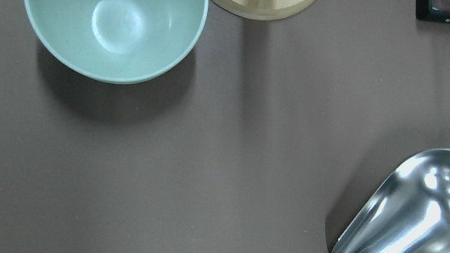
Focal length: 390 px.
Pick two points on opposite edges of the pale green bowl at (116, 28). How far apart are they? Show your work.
Real span ≈ 12.2 cm
Edge pixels: (34, 29), (202, 29)
Span in pixels = 202 - 34 = 168 px
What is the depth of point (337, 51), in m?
0.375
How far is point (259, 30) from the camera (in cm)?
36.4
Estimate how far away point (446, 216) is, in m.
0.360
